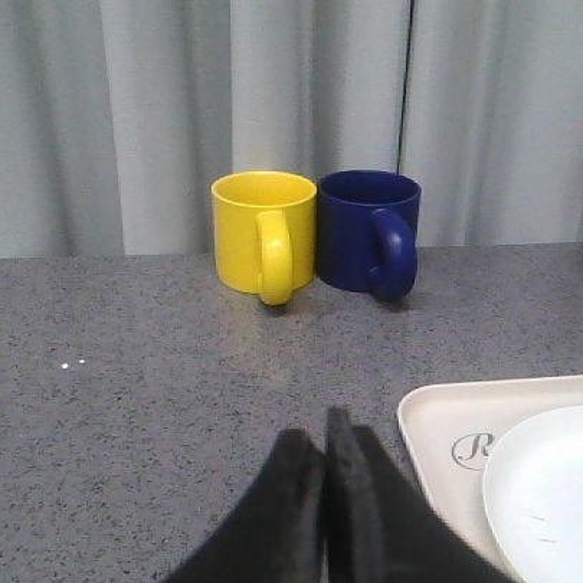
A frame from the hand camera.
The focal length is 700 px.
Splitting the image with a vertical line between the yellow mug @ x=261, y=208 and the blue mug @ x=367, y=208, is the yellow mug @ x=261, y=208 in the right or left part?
Left.
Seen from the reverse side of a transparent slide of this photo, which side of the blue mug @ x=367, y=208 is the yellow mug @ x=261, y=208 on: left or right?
Right.
